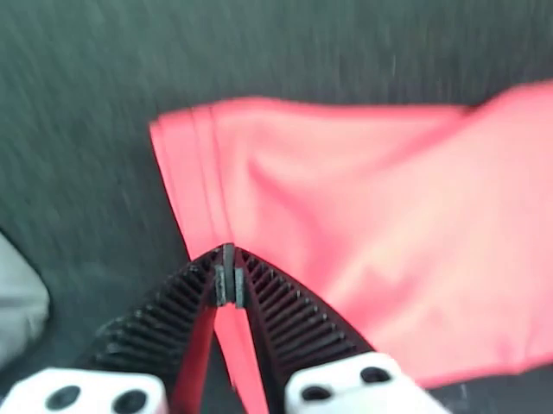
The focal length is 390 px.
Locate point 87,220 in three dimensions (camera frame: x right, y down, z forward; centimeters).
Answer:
(-7.2, 0.8, 15.9)

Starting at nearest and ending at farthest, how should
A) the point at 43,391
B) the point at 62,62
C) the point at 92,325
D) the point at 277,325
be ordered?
the point at 43,391
the point at 277,325
the point at 62,62
the point at 92,325

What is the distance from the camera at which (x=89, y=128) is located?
14.4cm

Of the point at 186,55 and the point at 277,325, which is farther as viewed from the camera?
the point at 186,55

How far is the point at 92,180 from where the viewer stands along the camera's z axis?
15.1 centimetres

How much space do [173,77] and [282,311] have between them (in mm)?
89

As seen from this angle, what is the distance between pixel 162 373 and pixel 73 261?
0.109 m

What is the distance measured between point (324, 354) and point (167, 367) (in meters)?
0.032

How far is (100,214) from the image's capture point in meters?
0.158

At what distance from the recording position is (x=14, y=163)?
0.148 m

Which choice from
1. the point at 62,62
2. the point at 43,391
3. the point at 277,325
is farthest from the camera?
the point at 62,62

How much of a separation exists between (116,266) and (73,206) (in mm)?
32

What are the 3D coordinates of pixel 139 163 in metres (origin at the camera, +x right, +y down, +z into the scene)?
(-0.048, -0.015, 0.149)

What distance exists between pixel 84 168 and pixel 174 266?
0.177 ft

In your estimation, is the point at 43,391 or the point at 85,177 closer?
the point at 43,391

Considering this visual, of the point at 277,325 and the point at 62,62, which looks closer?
the point at 277,325

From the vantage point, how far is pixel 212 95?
14.1cm

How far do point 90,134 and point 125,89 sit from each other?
22 mm

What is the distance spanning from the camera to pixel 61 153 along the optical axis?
0.482ft

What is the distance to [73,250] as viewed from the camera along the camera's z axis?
0.541ft

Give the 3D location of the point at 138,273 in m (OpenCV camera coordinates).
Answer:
(-0.056, 0.031, 0.171)

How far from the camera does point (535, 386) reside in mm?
213

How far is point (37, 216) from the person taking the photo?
0.516 feet
